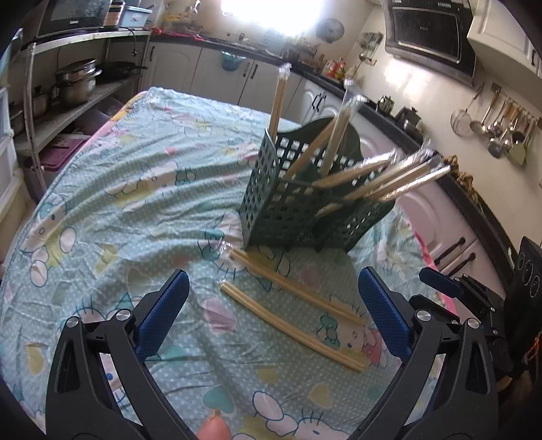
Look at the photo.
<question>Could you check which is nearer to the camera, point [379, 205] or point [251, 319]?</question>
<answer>point [251, 319]</answer>
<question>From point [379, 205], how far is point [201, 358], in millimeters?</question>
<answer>259</answer>
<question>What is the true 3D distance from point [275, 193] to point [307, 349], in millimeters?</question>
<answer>164</answer>
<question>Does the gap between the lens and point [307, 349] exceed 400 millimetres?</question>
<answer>no</answer>
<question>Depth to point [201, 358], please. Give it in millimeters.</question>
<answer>143</answer>
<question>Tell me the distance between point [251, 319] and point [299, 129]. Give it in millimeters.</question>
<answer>210</answer>
